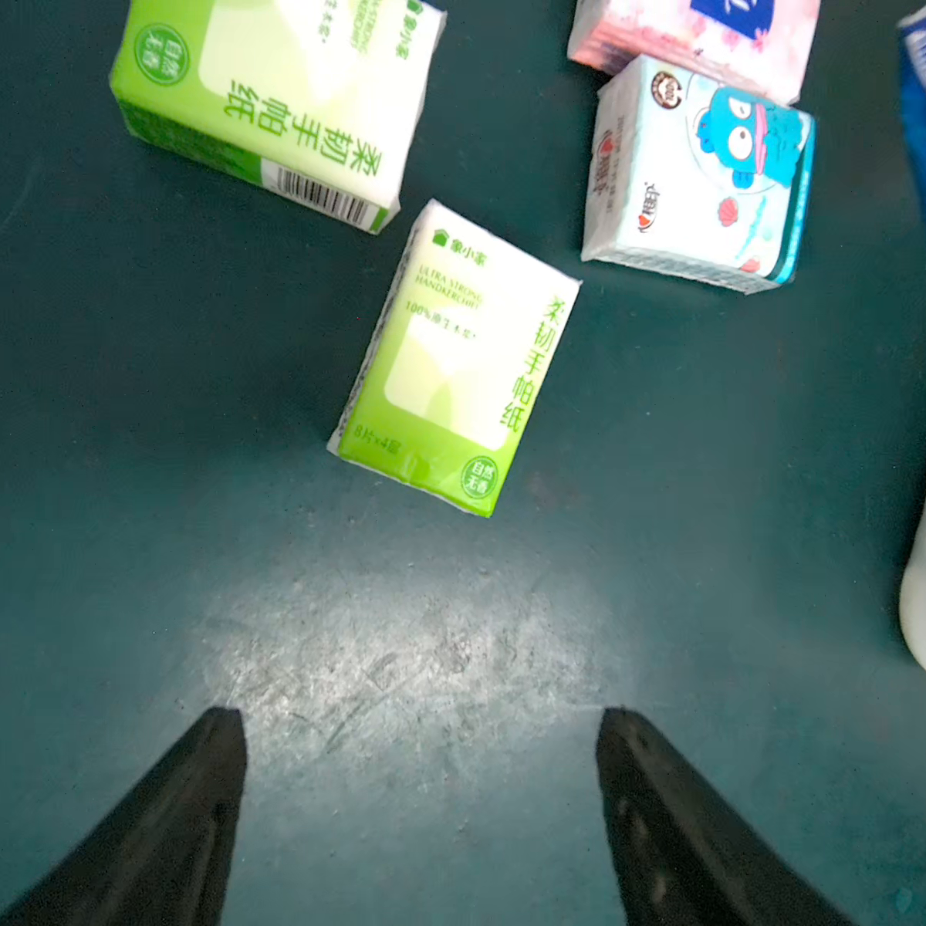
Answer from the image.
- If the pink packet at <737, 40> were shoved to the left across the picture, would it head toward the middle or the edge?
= the middle
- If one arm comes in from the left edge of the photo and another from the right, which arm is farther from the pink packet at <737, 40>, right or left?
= left
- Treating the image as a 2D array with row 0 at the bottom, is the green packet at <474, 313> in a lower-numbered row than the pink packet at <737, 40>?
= yes
